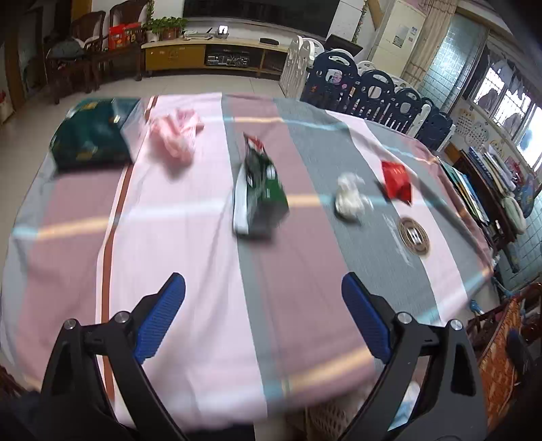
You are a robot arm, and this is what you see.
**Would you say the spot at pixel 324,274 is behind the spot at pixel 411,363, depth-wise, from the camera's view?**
Yes.

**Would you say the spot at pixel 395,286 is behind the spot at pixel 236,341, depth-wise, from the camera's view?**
Yes.

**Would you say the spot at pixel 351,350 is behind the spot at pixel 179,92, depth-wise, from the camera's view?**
No.

